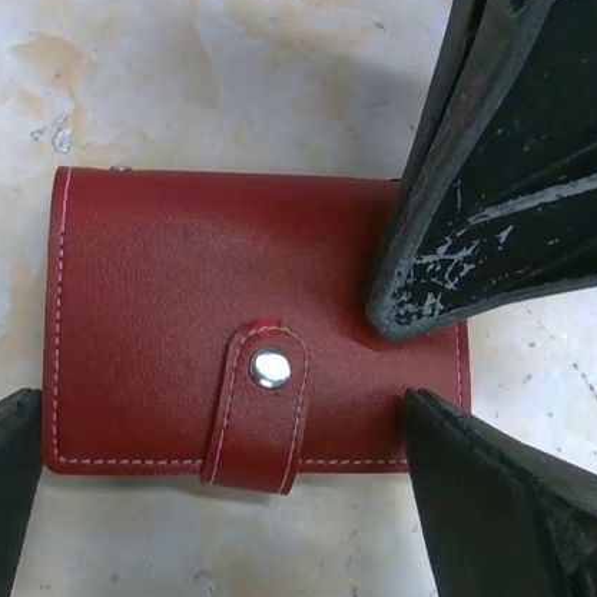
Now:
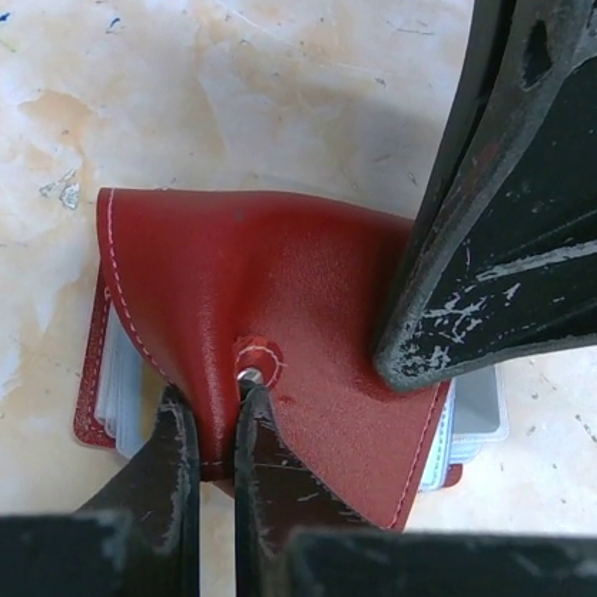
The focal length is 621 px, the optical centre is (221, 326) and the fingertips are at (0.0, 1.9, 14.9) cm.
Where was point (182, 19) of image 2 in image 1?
out of view
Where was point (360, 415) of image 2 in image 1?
[352, 366]
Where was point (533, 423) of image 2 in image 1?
[530, 371]
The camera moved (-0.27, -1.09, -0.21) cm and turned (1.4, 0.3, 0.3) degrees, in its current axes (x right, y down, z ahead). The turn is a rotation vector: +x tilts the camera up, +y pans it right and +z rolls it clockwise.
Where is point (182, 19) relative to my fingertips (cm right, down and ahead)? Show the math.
Match in image 1: out of view, so can't triangulate
Estimated depth ~ 19.3 cm
Right of the camera = (x - centre x) * depth / focal length = (182 - 221) * 19.3 / 621 = -1.2 cm
Down from the camera = (y - centre y) * depth / focal length = (19 - 326) * 19.3 / 621 = -9.5 cm
From the fingertips = (right, down, depth) - fingertips = (-1.2, -9.5, 19.3) - (0.0, 1.9, 14.9) = (-1.2, -11.4, 4.4) cm
Between the fingers? no
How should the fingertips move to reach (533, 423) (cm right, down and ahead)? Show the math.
Match in image 1: (530, 371)
Lens distortion: small
Corrected for the turn = (530, 371) rotated by (-1.4, -0.3, -0.3) degrees = (527, 385)
Parallax in y = 385 - 423 = -38 px
Pixels from centre = 385 - 326 = 59 px
Depth = (focal length * move down - pixels from centre * move ahead) / parallax = (621 * (-1.09) - 59 * (-0.21)) / (-38) = (-676.89 - (-12.39)) / (-38) = -664.5 / (-38) = 17.5 cm
Right of the camera = (x - centre x) * depth / focal length = (533 - 221) * 17.5 / 621 = 8.8 cm
Down from the camera = (y - centre y) * depth / focal length = (423 - 326) * 17.5 / 621 = 2.7 cm
From the fingertips = (right, down, depth) - fingertips = (8.8, 2.7, 17.5) - (0.0, 1.9, 14.9) = (8.8, 0.8, 2.6) cm
Between the fingers? no
